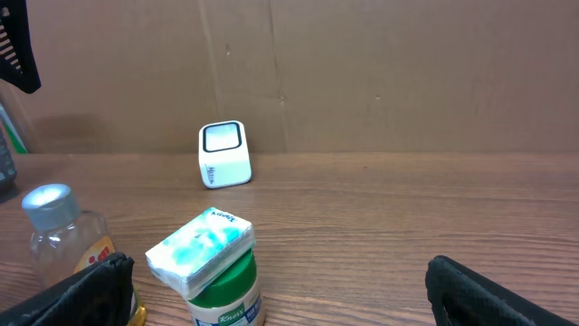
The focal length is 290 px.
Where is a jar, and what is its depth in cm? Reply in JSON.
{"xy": [226, 304], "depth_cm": 23.3}
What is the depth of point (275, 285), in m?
0.32
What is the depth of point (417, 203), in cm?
43.3
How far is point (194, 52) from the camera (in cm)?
61.4
